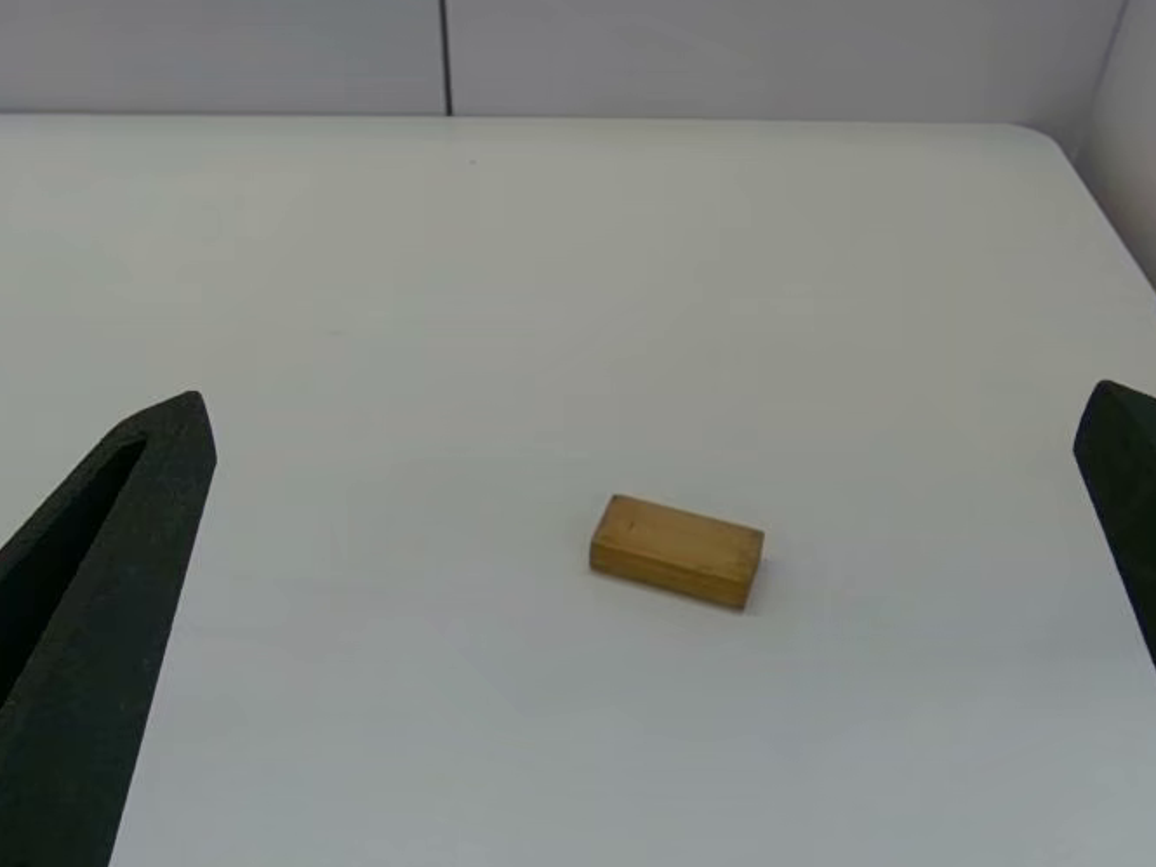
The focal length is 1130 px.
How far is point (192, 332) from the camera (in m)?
0.504
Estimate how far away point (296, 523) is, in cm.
40.9
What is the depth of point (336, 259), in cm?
54.9
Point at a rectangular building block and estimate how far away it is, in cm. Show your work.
Position in the image: (670, 548)
Edge pixels: (596, 528), (756, 571)
Span in pixels = √((756 - 596)² + (571 - 528)²) = 166 px
Real span ≈ 5.5 cm
Depth = focal length × real span / span in pixels = 1130 × 5.5 / 166 = 37.4 cm
